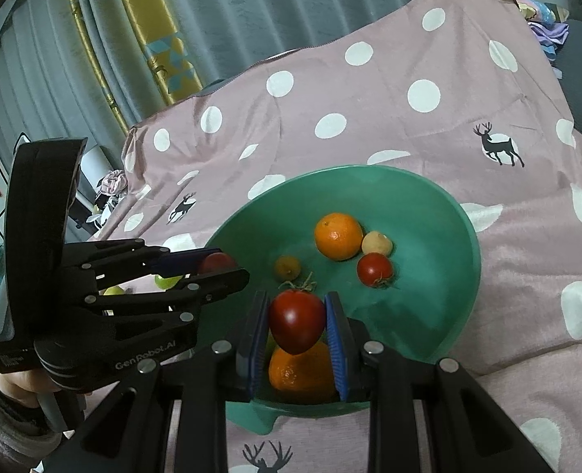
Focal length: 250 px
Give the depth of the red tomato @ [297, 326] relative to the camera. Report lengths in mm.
106
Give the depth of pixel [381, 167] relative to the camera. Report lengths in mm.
202
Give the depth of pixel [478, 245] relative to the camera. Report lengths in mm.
110
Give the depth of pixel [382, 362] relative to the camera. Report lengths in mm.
68
